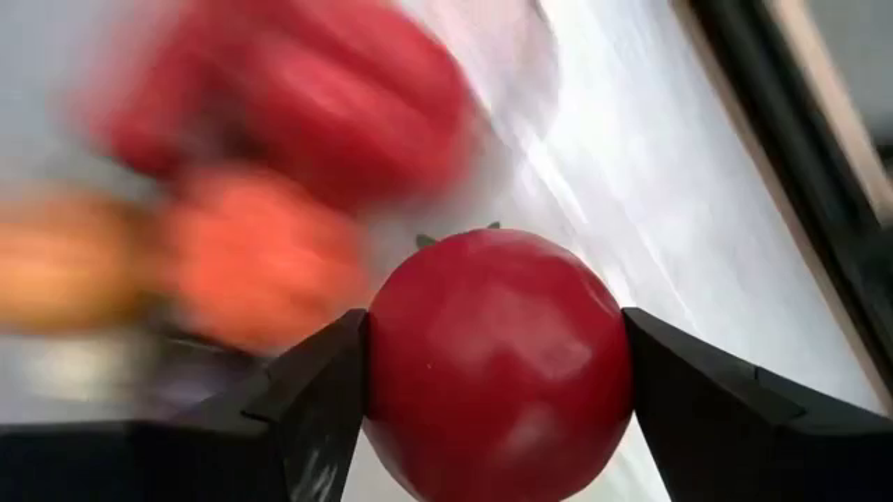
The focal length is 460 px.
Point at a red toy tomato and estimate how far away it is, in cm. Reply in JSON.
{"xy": [500, 375], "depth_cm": 8.0}
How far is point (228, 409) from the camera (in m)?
0.062
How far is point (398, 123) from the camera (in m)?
0.140
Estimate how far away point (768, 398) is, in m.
0.064
